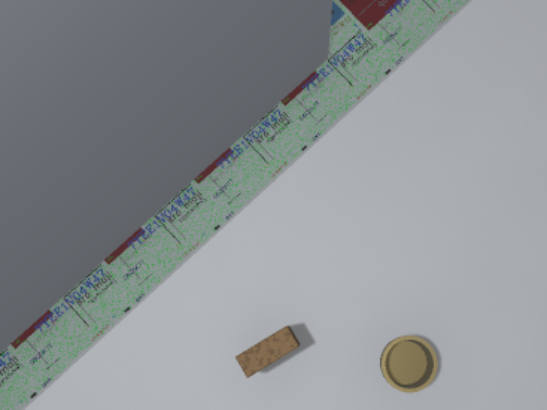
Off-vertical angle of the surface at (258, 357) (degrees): 90°
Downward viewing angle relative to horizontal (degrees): 82°
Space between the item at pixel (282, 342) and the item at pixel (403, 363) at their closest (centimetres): 4.6 centimeters
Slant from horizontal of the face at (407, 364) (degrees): 0°
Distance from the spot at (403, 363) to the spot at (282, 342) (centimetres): 9.0 centimeters
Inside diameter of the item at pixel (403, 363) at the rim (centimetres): 2.6 centimeters
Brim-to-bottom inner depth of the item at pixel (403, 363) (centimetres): 2.0 centimeters
